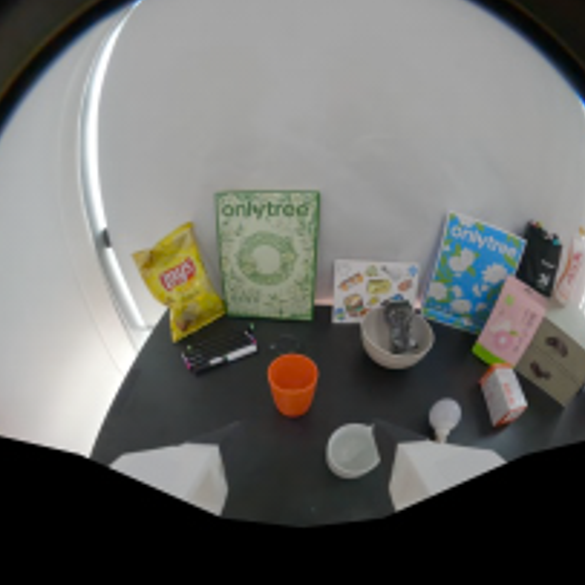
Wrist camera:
(1) dark table visible?
Solution: yep
(2) Can you see a picture card?
Solution: yep
(3) camera to the spot at pixel (x=353, y=358) distance pls
Report lengths in millimeters.
Solution: Maybe 487 millimetres.
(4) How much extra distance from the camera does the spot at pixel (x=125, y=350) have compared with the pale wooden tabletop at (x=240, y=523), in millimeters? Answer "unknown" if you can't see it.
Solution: unknown
(5) Tell me the distance from the viewpoint to the blue box. Report lengths in millimeters. Answer "unknown" if you can't see it.
Solution: The blue box sits about 464 millimetres away.
(6) Determine the distance from the spot at pixel (x=399, y=182) to the spot at pixel (x=280, y=154). Report lengths in millimeters.
Solution: 239 millimetres
